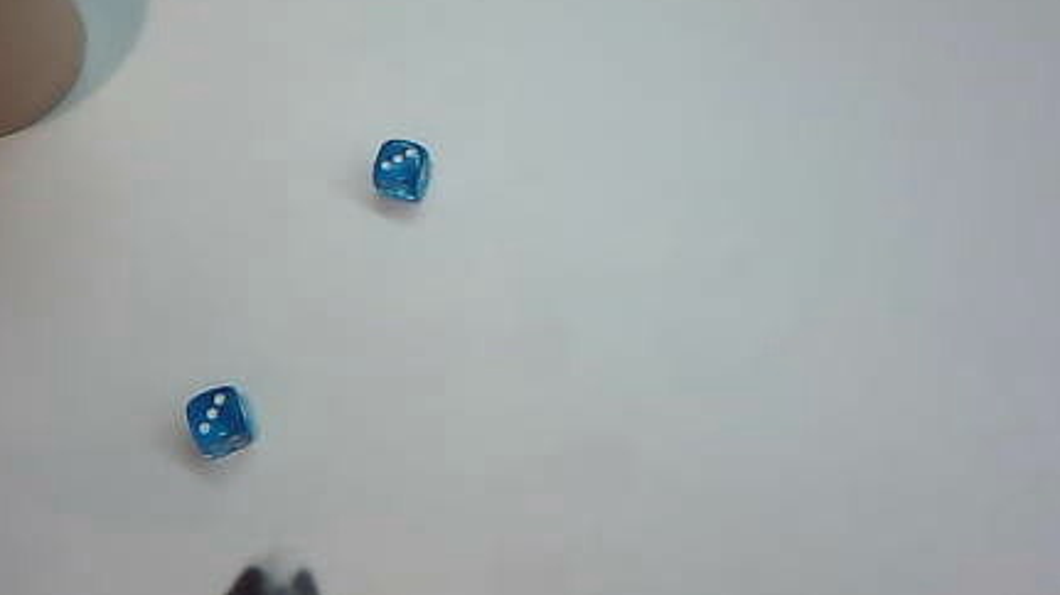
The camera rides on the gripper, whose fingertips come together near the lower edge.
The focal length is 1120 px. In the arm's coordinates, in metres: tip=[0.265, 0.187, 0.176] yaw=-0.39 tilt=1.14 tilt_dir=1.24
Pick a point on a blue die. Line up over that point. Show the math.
Blue die: pixel (222, 424)
Going straight down, the gripper lands: below the picture
Gap right in the picture ≈ -0.045 m
Gap up in the picture ≈ 0.059 m
Picture right, in the arm's axes = (cos(yaw), sin(yaw)) = (cos(-0.39), sin(-0.39)) = (0.925, -0.380)
Picture up, in the arm's axes = (-sin(yaw), cos(yaw)) = (0.380, 0.925)
Move = gap right * picture right + gap up * picture up = -0.045 * (0.925, -0.380) + 0.059 * (0.380, 0.925) = (-0.019, 0.072) m
Goal = tip + move = (0.265, 0.187) + (-0.019, 0.072) = (0.246, 0.259) m
Length of the move = sqrt((-0.019)^2 + 0.072^2) = 0.074 m
Lined up already (within 0.02 m)? 0.074 >= 0.02, so no
